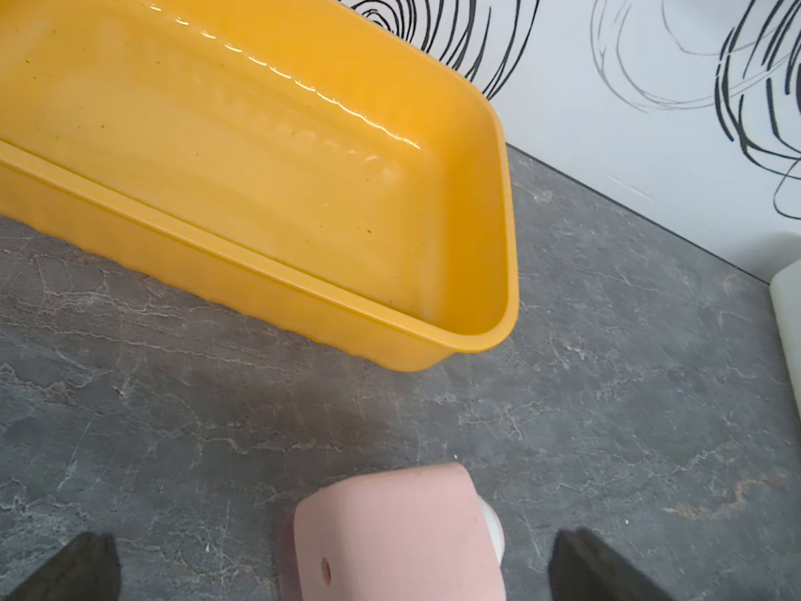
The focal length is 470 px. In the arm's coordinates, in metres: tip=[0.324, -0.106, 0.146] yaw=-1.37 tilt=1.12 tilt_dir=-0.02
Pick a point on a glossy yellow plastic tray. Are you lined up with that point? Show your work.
Glossy yellow plastic tray: at (109, 77)
Spot straight below the gripper: (194, 591)
Error right in the image ≈ -0.104 m
Error up in the image ≈ 0.276 m
Image right, in the arm's axes = (cos(yaw), sin(yaw)) = (cos(-1.37), sin(-1.37)) = (0.199, -0.980)
Image up, in the arm's axes = (-sin(yaw), cos(yaw)) = (0.980, 0.199)
Move = error right · image right + error up · image up = -0.104 · (0.199, -0.980) + 0.276 · (0.980, 0.199) = (0.250, 0.157) m
Goal = tip + move = (0.324, -0.106) + (0.250, 0.157) = (0.574, 0.051) m
Distance to move = √(0.250² + 0.157²) = 0.295 m
Lined up (within 0.02 m)? 0.295 ≥ 0.02, so no
